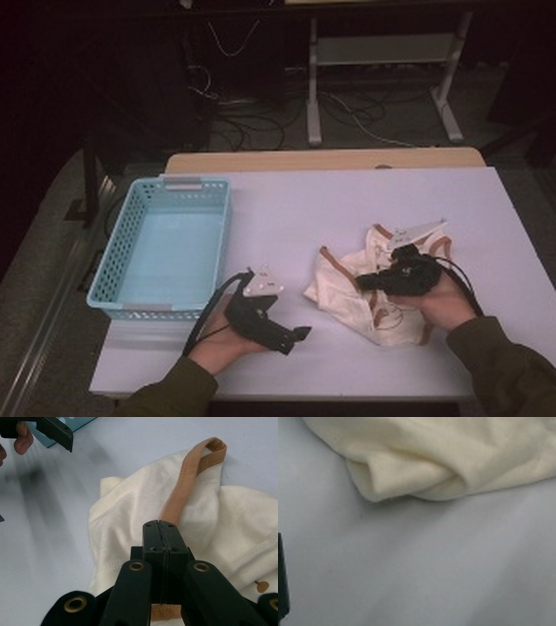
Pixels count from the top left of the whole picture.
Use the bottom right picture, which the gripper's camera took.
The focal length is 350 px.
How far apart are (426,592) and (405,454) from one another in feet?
0.194

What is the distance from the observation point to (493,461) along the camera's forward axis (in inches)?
6.19

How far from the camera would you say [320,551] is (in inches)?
5.76

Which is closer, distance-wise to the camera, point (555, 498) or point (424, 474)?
point (424, 474)

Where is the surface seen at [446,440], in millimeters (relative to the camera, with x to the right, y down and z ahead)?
(12, -34, 148)

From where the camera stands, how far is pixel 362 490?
15.8 cm

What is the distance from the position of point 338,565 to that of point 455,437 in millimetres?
74

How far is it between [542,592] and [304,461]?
0.408ft

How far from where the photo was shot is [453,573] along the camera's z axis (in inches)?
5.77

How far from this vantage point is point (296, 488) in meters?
0.161

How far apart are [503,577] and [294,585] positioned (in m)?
0.086

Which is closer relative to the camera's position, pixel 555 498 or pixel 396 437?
pixel 396 437

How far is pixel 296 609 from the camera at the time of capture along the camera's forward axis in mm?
133

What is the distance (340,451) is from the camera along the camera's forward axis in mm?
168

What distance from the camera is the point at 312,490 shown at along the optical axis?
0.529 feet

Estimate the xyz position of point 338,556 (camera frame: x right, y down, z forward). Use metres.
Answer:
(-0.033, 0.014, 0.146)

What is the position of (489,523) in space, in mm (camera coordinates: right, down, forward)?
(33, 1, 161)

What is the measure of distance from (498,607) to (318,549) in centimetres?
7.8

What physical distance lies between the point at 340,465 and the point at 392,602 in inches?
2.85

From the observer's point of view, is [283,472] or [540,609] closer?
[540,609]

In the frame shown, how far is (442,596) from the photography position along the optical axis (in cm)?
14.1
